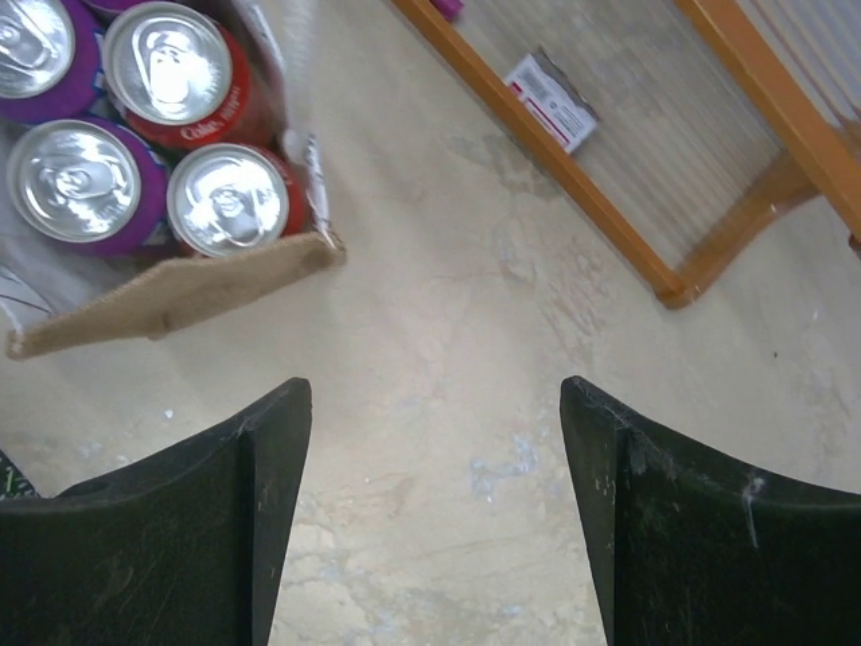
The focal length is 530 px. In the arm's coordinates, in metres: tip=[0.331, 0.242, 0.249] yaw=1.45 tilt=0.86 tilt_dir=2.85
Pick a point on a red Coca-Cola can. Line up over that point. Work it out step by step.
Red Coca-Cola can: pixel (183, 84)
Spot straight below the gripper: (375, 337)
Offset right in the picture ≈ -0.095 m
Offset up in the picture ≈ 0.124 m
Picture right, in the arm's axes = (cos(yaw), sin(yaw)) = (cos(1.45), sin(1.45)) = (0.121, 0.993)
Picture up, in the arm's axes = (-sin(yaw), cos(yaw)) = (-0.993, 0.121)
Move = offset right × picture right + offset up × picture up = -0.095 × (0.121, 0.993) + 0.124 × (-0.993, 0.121) = (-0.135, -0.079) m
Goal = tip + move = (0.331, 0.242) + (-0.135, -0.079) = (0.196, 0.163) m
Length of the move = √((-0.135)² + (-0.079)²) = 0.156 m
Lined up before moving (within 0.02 m)? 0.156 ≥ 0.02, so no
